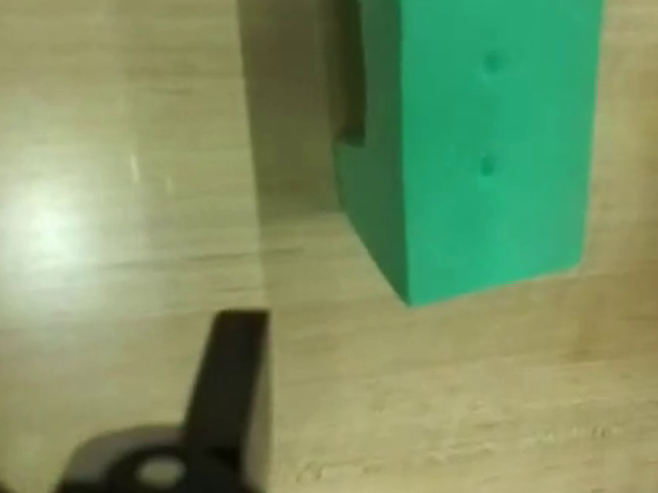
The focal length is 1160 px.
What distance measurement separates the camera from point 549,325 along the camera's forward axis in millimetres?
281

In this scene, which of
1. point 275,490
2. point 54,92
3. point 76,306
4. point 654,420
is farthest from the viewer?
point 654,420

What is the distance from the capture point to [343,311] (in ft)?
0.841

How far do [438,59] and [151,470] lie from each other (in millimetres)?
90

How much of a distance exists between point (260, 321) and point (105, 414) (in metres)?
0.112

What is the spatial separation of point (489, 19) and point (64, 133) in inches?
3.21

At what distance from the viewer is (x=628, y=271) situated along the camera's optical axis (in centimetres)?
28.1

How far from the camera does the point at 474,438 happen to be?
29.3 centimetres

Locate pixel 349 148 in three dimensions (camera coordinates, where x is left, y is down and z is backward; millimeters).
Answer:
(-4, -19, -221)

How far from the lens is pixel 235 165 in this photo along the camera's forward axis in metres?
0.228

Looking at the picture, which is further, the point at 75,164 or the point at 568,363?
the point at 568,363

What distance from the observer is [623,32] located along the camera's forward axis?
0.242 metres

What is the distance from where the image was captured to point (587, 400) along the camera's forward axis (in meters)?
0.300

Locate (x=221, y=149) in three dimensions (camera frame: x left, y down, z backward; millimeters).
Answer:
(21, -19, -225)

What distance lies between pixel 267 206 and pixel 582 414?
116 mm

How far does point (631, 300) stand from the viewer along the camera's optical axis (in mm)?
287

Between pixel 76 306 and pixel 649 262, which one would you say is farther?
pixel 649 262

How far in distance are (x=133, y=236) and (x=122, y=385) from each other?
0.036 metres

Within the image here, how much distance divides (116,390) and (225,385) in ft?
0.394

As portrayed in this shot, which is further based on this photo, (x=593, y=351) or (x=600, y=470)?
(x=600, y=470)

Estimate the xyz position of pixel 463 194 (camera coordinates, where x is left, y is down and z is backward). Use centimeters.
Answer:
(-2.3, -0.9, -19.4)

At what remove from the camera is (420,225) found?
19.5cm

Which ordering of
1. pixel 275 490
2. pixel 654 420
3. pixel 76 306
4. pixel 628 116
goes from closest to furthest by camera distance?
pixel 76 306 → pixel 628 116 → pixel 275 490 → pixel 654 420
